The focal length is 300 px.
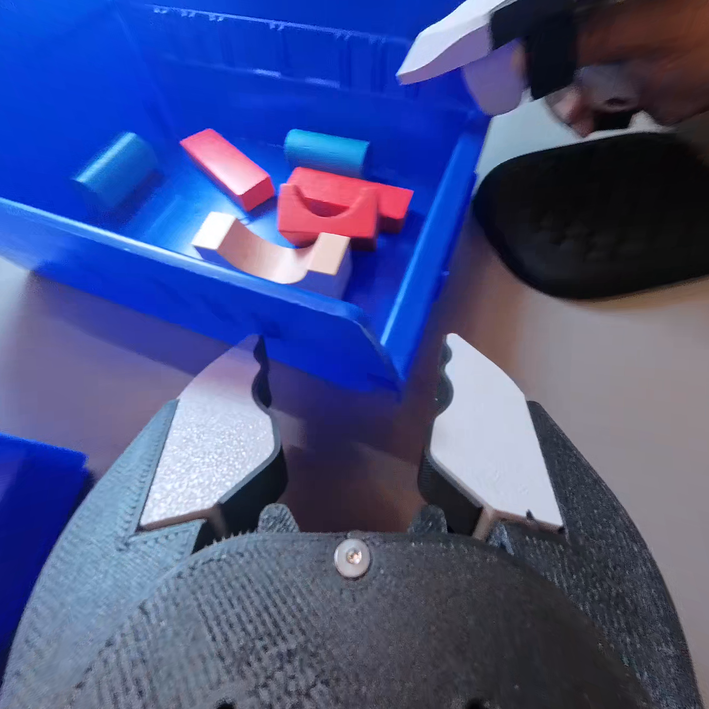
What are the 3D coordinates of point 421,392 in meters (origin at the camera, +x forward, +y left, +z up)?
(0.168, -0.038, -0.022)

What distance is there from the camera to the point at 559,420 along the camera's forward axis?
6.24 inches

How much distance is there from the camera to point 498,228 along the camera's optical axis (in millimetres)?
202

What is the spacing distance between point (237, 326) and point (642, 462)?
20.8 centimetres

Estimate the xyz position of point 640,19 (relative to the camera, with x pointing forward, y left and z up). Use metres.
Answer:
(0.140, -0.135, 0.158)

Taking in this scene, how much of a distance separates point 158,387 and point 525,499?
0.625ft

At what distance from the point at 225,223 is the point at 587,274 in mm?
220

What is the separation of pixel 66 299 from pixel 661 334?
0.384 meters

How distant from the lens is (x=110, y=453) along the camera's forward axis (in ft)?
0.528

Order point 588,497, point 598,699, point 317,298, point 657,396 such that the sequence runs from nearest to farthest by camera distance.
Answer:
point 598,699
point 588,497
point 317,298
point 657,396

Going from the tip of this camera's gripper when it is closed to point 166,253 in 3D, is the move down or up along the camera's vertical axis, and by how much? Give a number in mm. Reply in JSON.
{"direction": "up", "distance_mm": 25}

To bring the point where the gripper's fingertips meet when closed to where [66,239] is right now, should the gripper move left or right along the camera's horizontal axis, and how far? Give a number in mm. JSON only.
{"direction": "left", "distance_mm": 113}

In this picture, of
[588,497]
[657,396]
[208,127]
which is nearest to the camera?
[588,497]

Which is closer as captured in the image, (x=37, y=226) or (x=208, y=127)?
(x=37, y=226)

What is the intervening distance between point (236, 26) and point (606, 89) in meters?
0.241

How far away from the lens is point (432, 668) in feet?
0.128

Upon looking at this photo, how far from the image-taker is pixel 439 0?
0.163 meters

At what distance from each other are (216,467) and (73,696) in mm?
36

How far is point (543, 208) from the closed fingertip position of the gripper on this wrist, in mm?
163

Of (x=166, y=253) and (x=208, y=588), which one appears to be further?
(x=166, y=253)

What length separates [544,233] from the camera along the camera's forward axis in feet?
0.622

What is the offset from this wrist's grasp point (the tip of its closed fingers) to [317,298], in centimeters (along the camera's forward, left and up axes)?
(-5.8, 1.1, 0.8)

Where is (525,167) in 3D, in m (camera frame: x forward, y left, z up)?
(0.216, -0.124, 0.135)

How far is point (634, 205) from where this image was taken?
194mm

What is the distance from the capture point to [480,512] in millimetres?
62

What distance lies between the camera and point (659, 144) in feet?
0.716

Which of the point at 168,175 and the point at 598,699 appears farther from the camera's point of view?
the point at 168,175
